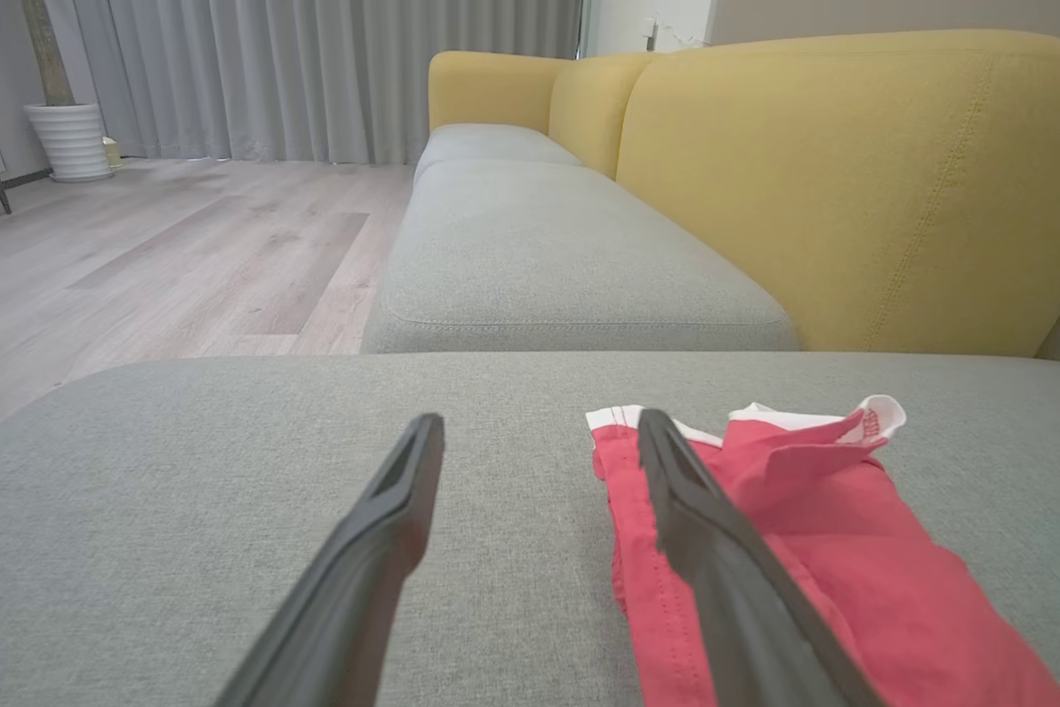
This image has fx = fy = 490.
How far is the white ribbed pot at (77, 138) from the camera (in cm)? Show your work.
Actual span ~ 28.3 cm
Opposite edges: (43, 146), (102, 133)
Apparent span = sqrt((102 - 43)**2 + (146 - 133)**2) = 60 px
Distance = focal length * actual span / apparent span = 490 * 28.3 / 60 = 231.1 cm
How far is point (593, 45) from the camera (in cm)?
281.8
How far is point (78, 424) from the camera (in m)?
0.316
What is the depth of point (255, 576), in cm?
21.9
